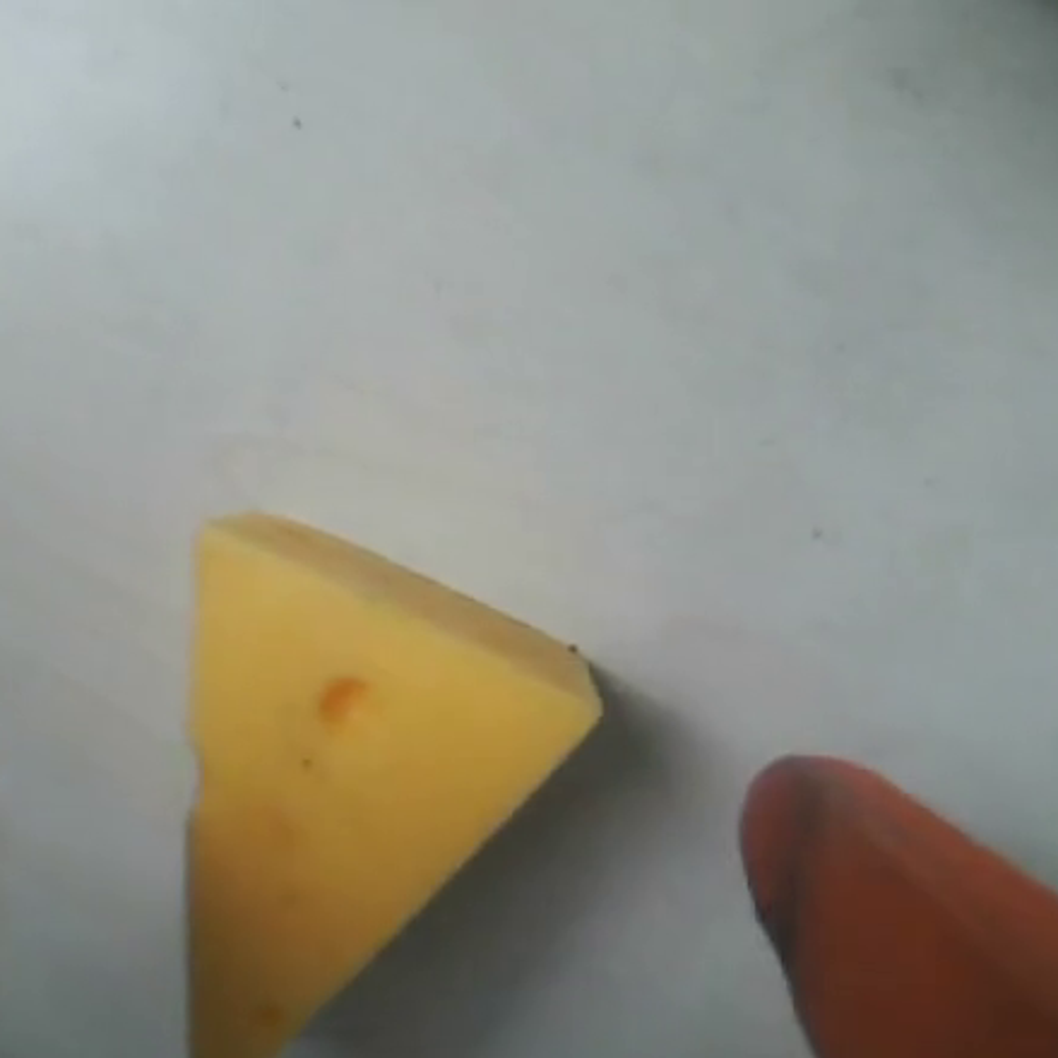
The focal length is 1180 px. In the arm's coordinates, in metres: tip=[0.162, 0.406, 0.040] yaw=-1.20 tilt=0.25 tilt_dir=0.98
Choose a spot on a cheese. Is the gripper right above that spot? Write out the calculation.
Cheese: pixel (328, 866)
Spot straight below the gripper: (406, 781)
Offset right in the picture ≈ -0.008 m
Offset up in the picture ≈ -0.011 m
Picture right, in the arm's axes = (cos(yaw), sin(yaw)) = (cos(-1.20), sin(-1.20)) = (0.362, -0.932)
Picture up, in the arm's axes = (-sin(yaw), cos(yaw)) = (0.932, 0.362)
Move = offset right · picture right + offset up · picture up = -0.008 · (0.362, -0.932) + (-0.011) · (0.932, 0.362) = (-0.013, 0.003) m
Target = tip + move = (0.162, 0.406) + (-0.013, 0.003) = (0.149, 0.409) m
Length of the move = √((-0.013)² + 0.003²) = 0.013 m
Lined up (within 0.02 m)? 0.013 < 0.02, so yes
